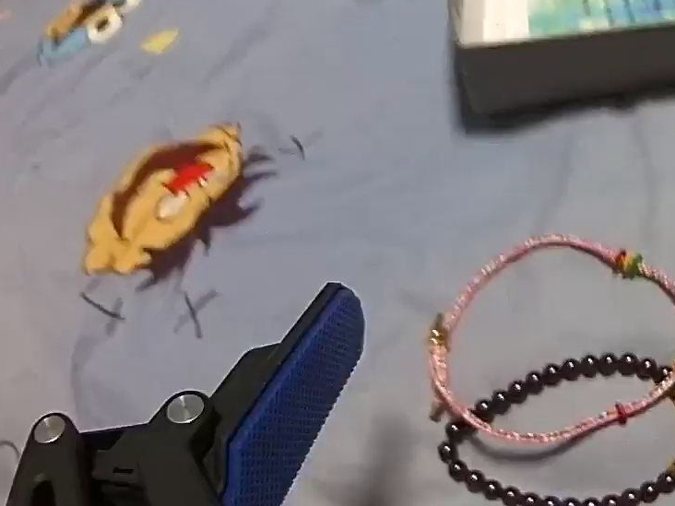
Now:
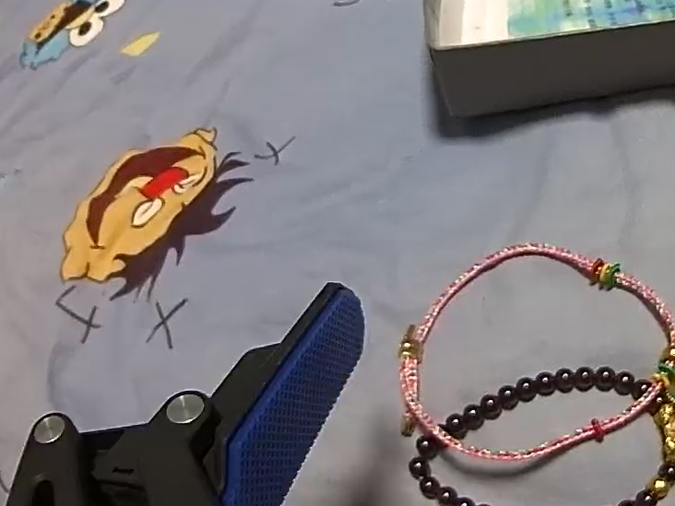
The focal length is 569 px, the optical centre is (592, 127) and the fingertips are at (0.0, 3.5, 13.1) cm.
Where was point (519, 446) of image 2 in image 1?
[546, 429]
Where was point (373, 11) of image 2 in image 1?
[395, 8]
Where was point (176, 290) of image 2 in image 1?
[204, 282]
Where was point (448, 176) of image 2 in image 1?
[473, 170]
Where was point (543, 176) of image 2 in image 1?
[566, 170]
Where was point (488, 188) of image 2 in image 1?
[512, 181]
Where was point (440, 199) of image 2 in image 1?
[465, 192]
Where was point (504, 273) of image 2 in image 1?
[530, 263]
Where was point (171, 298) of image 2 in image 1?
[199, 289]
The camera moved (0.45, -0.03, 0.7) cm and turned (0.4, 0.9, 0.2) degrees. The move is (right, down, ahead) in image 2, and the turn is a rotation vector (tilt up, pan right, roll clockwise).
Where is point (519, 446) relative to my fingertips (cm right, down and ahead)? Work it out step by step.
In image 1: (546, 429)
Lens distortion: too large to triangulate
Depth by eye ≈ 13.8 cm
Right of the camera ≈ -2.0 cm
Down from the camera ≈ 8.8 cm
From the fingertips = (right, down, depth) − fingertips = (-2.0, 8.8, 13.8) − (0.0, 3.5, 13.1) = (-2.0, 5.3, 0.7) cm
Would the fingertips close on that exact spot? no
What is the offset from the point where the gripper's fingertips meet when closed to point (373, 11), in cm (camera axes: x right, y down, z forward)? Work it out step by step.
In image 1: (395, 8)
Lens distortion: too large to triangulate
Depth by eye ≈ 29.3 cm
Right of the camera ≈ -12.0 cm
Down from the camera ≈ -6.4 cm
From the fingertips = (right, down, depth) − fingertips = (-12.0, -6.4, 29.3) − (0.0, 3.5, 13.1) = (-12.0, -9.9, 16.2) cm
Would the fingertips close on that exact spot? no
